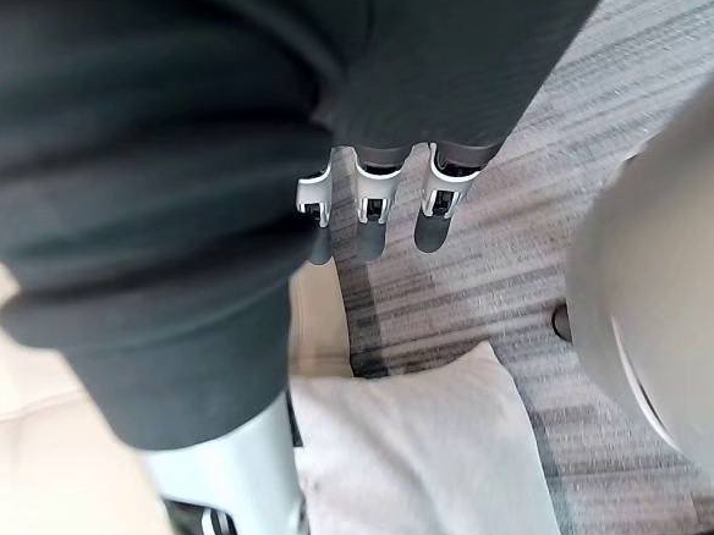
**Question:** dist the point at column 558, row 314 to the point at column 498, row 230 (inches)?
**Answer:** 5.9 inches

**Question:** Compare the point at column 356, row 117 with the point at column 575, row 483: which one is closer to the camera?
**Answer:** the point at column 356, row 117

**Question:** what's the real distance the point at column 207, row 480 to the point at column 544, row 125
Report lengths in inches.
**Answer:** 25.7 inches

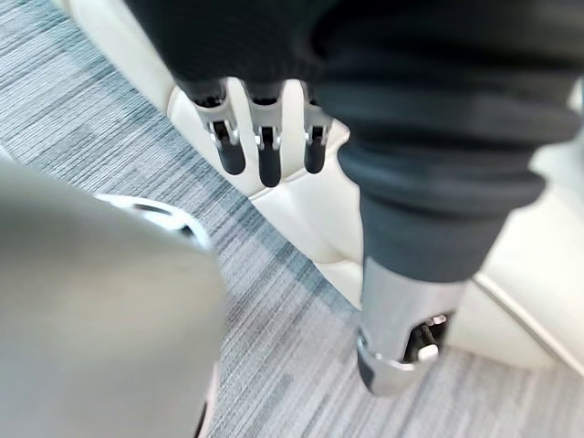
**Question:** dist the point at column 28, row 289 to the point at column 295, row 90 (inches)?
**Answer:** 10.4 inches

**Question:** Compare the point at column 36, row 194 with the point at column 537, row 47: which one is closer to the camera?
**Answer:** the point at column 537, row 47

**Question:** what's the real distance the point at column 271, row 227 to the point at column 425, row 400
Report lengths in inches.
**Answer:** 28.0 inches

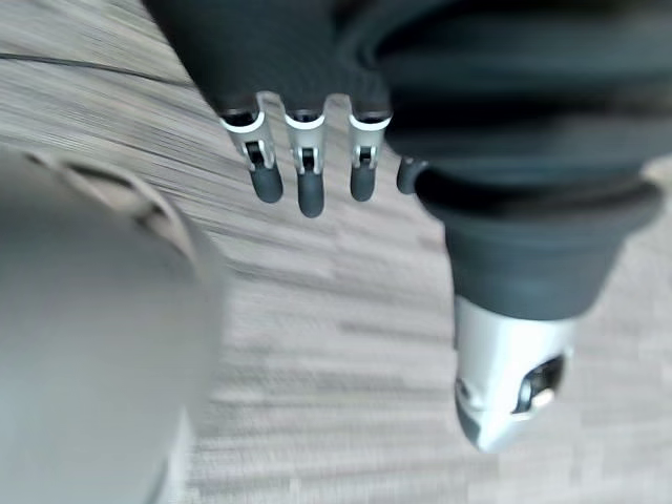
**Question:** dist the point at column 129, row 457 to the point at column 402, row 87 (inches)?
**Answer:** 5.7 inches

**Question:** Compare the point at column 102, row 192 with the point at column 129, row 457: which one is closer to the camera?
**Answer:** the point at column 129, row 457

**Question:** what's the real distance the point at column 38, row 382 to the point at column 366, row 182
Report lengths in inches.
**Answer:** 6.0 inches

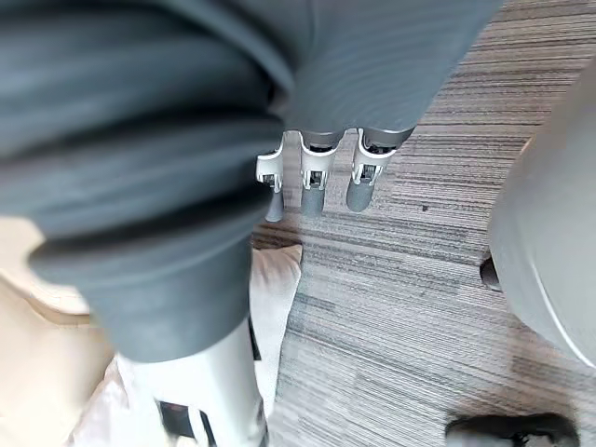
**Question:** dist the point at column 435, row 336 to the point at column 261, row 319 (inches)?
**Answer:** 14.2 inches

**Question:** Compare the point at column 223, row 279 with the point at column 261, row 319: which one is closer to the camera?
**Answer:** the point at column 223, row 279

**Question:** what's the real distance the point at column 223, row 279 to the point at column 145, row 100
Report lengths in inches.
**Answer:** 1.5 inches

